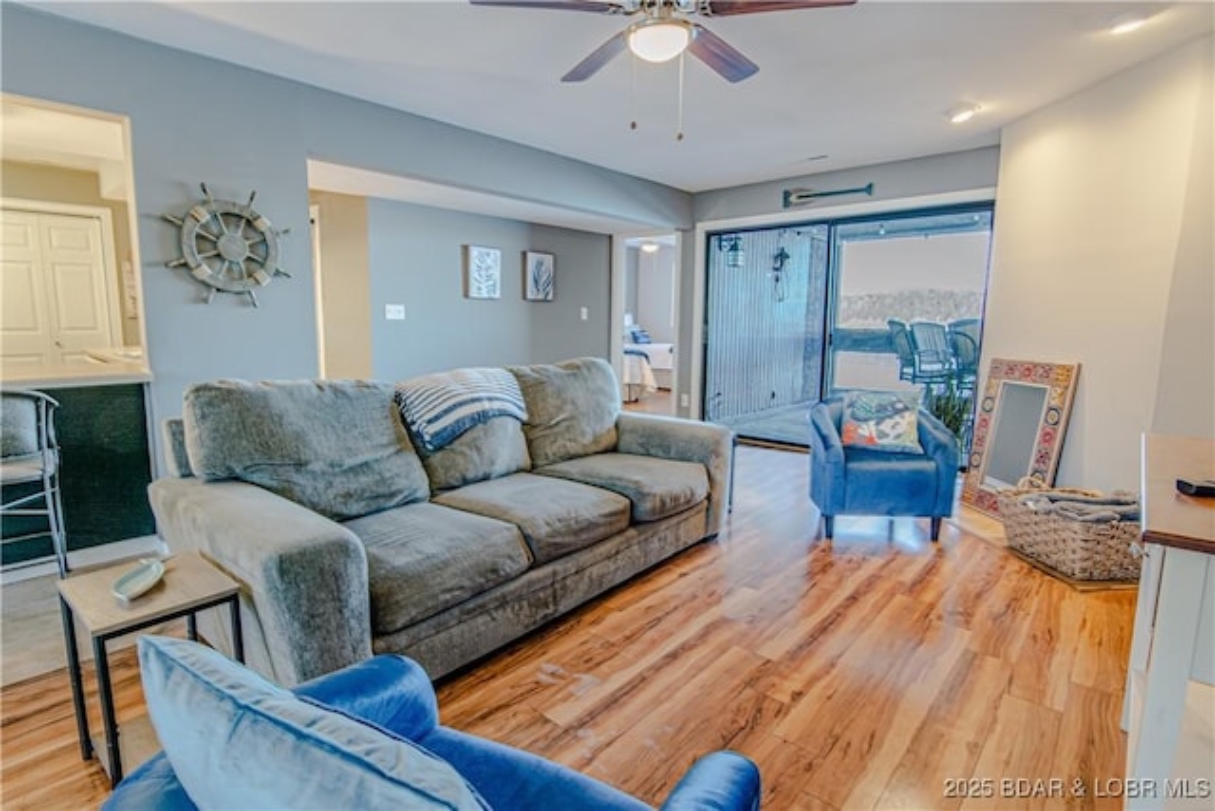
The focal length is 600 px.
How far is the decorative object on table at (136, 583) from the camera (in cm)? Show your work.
Opposite edges: (116, 598), (164, 560)
Real size ≈ 16.2 cm
Size in the image = √((164 − 116)² + (598 − 560)²) = 61 px
Distance = focal length × real size / size in the image = 600 × 16.2 / 61 = 159.3 cm
